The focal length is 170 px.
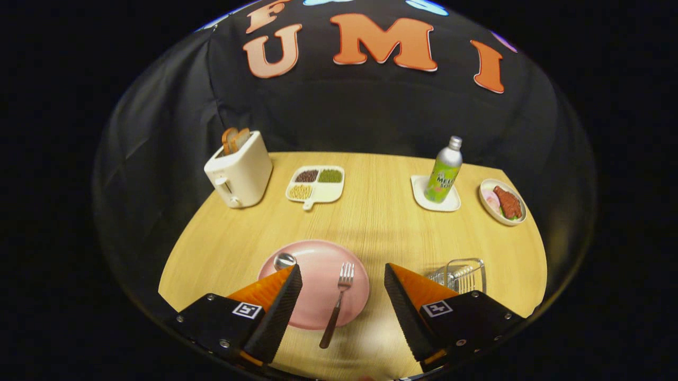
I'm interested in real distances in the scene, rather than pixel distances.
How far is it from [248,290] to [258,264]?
0.868ft

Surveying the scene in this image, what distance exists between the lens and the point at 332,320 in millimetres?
214

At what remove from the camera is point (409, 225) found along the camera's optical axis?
366mm

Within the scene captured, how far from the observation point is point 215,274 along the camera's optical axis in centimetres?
28.1

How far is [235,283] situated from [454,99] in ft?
2.81

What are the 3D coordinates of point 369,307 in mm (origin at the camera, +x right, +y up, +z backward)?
(44, -216, -238)

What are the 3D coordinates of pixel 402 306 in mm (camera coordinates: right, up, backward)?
(37, -78, -84)

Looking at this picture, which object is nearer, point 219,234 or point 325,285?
point 325,285

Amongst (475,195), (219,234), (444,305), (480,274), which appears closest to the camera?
(444,305)

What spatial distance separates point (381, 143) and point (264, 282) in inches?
25.14

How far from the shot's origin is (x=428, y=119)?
0.50m

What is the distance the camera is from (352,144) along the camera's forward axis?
65.7 cm

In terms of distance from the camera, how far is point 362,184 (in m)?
0.49

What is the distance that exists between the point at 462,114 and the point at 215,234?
900 mm

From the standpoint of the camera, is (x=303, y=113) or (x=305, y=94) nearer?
(x=305, y=94)

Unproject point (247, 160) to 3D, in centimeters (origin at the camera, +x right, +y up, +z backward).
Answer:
(-23.5, 10.4, -37.0)

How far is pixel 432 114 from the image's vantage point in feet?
1.57

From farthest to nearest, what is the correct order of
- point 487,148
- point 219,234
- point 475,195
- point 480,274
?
point 487,148 > point 475,195 > point 219,234 > point 480,274

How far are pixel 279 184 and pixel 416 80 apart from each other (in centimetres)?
59.4

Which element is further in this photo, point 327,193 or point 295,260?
point 327,193

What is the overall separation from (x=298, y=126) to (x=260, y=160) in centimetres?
28.7

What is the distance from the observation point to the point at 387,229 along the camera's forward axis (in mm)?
365

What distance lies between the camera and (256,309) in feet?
0.21
